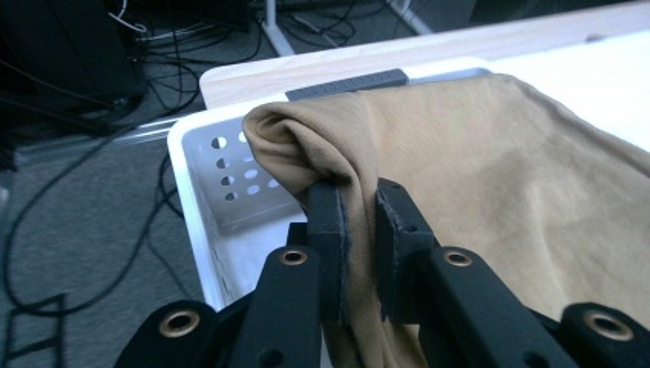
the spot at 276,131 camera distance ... 3.9 in
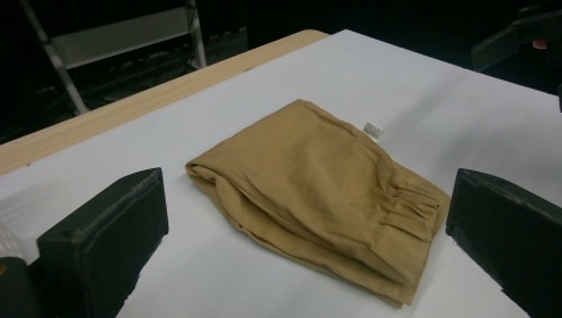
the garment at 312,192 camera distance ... 10.2 in
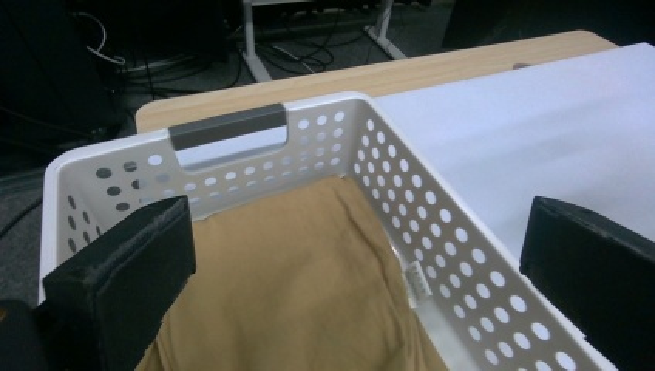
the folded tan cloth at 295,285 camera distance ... 8.7 in
